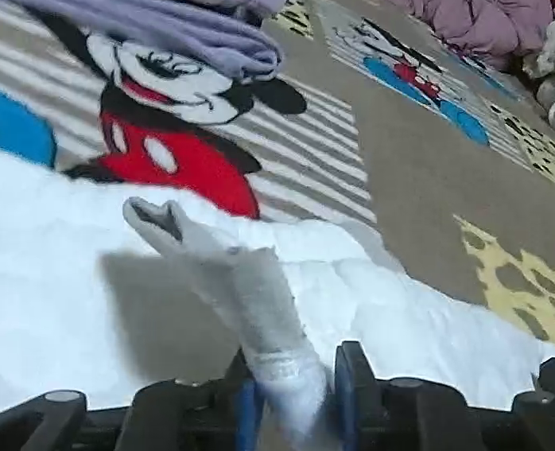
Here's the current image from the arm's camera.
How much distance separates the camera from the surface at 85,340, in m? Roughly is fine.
roughly 0.16 m

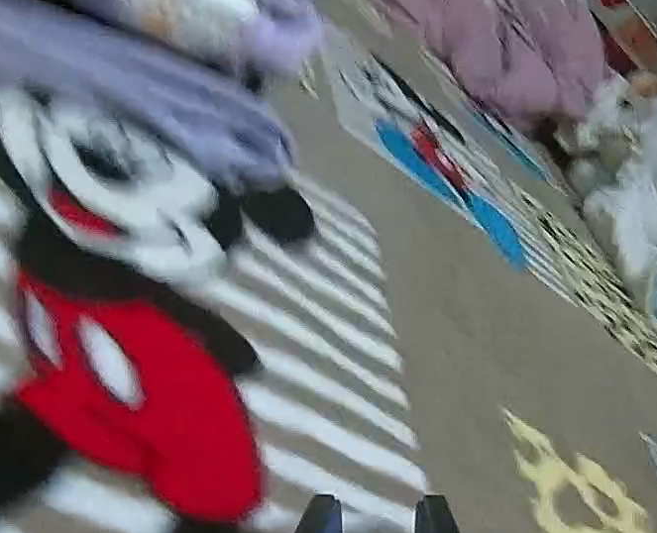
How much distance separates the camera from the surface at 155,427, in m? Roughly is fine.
roughly 0.20 m

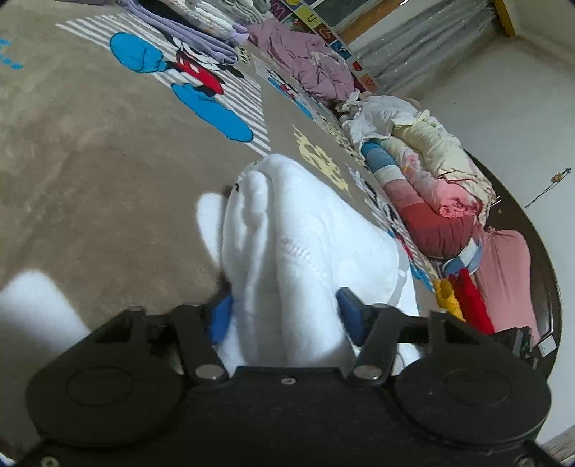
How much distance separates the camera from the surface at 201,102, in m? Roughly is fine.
roughly 0.25 m

